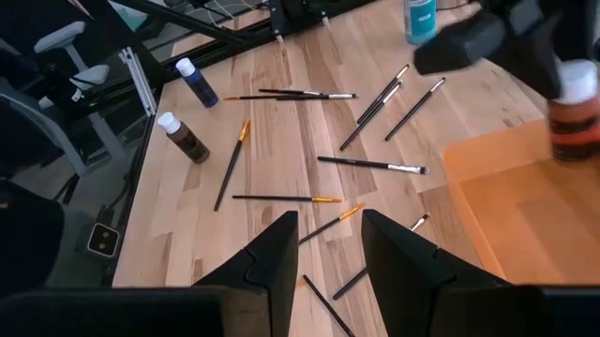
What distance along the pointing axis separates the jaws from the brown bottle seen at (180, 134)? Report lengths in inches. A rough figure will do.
The brown bottle seen at (180, 134) lies ahead of the gripper tips, along the gripper axis, by 14 inches.
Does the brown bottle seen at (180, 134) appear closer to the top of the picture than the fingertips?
Yes.
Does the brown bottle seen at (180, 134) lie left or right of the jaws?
The brown bottle seen at (180, 134) is positioned to the gripper's left.
